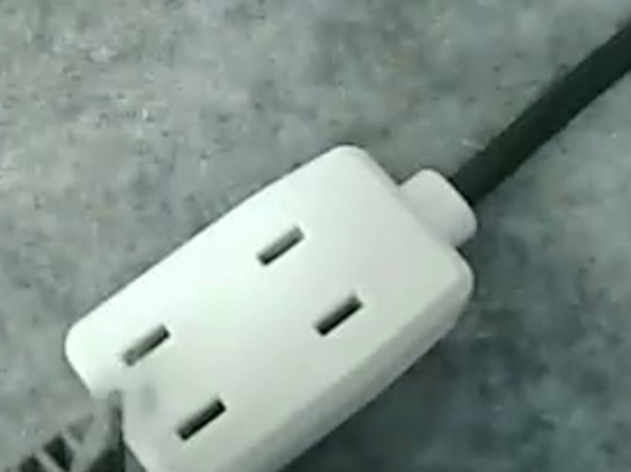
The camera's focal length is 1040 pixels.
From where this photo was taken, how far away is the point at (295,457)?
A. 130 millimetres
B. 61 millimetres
A
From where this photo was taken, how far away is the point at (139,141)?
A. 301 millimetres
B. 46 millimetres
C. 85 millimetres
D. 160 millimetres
D
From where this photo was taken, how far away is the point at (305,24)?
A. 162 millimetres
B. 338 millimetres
A
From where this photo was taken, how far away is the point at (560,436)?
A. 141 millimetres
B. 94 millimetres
A
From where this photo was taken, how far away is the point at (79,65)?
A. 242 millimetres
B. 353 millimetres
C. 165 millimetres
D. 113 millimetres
C
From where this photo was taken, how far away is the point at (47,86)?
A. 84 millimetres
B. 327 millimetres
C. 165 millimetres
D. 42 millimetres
C
